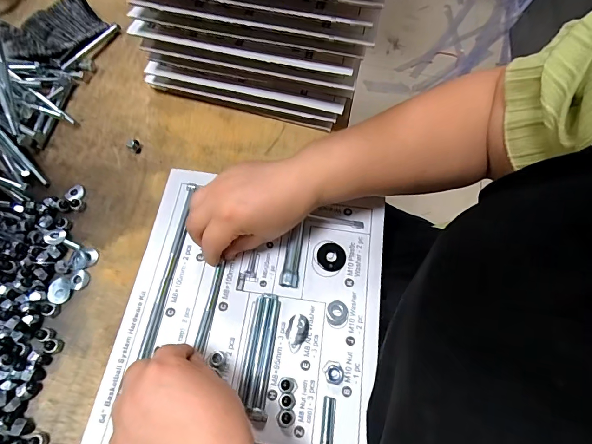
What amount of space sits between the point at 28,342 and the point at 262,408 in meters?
0.22

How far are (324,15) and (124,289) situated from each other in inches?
12.56

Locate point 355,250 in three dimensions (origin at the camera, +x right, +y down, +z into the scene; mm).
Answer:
(63, 29, 387)

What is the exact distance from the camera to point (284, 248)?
38.5cm

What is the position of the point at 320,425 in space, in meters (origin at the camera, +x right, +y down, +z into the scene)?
(0.021, 0.175, 0.318)

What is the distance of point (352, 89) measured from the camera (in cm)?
39.1

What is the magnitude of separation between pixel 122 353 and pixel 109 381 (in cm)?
2.5

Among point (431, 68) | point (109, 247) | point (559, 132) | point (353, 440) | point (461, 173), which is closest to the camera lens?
point (559, 132)

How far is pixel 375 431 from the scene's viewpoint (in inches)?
10.35

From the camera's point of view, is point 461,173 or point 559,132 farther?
point 461,173

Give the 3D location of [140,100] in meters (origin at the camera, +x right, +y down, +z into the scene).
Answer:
(-0.201, -0.157, 0.475)

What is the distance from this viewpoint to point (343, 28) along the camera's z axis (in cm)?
34.0

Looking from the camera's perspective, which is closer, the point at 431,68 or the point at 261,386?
the point at 261,386

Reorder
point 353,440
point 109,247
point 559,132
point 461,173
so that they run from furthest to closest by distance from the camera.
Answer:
1. point 109,247
2. point 461,173
3. point 353,440
4. point 559,132

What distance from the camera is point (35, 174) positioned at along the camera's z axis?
1.343 ft

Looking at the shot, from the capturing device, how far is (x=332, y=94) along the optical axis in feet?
1.34

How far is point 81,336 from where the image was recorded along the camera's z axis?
345 mm

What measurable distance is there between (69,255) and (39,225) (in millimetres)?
46

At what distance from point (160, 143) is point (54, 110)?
128mm

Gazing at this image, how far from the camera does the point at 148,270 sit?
36.9cm

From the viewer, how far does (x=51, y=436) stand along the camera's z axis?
30.9 cm

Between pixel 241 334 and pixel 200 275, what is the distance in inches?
2.83

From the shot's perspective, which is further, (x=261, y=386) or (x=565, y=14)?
(x=565, y=14)
